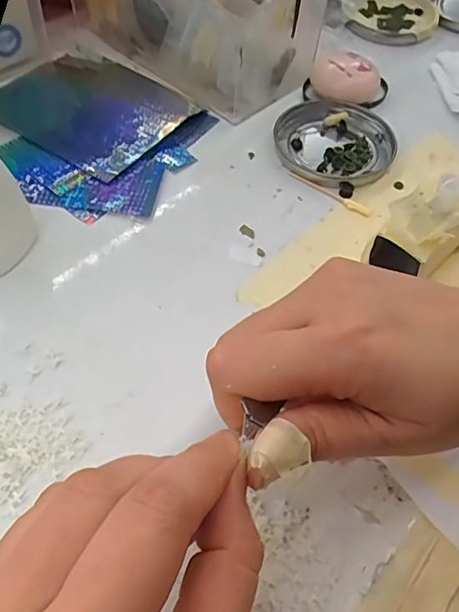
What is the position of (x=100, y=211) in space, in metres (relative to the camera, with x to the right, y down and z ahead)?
(-0.075, -0.055, 0.317)

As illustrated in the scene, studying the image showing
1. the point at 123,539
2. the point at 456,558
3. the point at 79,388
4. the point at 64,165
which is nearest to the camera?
the point at 123,539

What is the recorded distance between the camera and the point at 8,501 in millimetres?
218

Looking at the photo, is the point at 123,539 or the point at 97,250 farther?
the point at 97,250

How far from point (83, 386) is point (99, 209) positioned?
4.51 inches

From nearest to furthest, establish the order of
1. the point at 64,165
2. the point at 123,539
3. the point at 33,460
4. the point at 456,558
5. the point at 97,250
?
the point at 123,539 < the point at 456,558 < the point at 33,460 < the point at 97,250 < the point at 64,165

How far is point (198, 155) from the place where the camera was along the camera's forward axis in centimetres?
35.0

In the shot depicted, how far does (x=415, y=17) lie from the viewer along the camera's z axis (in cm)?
46.4

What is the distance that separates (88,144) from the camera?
1.139ft

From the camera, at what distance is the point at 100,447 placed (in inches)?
9.22

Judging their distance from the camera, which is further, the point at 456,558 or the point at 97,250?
the point at 97,250

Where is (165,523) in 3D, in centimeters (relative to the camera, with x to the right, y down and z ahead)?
(-1.4, 4.8, 11.7)

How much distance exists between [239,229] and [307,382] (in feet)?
0.546

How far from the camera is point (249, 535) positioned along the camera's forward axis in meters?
0.145

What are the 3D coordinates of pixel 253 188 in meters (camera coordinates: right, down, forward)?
(0.015, -0.073, 0.336)

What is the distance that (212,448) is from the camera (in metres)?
0.145

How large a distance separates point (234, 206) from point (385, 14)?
26.9cm

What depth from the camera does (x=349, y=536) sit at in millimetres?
214

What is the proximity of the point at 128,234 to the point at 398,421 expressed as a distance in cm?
19.3

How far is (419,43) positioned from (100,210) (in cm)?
30.5

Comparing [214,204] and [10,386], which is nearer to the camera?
[10,386]

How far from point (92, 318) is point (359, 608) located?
0.179m

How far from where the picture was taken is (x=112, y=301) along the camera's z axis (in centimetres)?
28.1
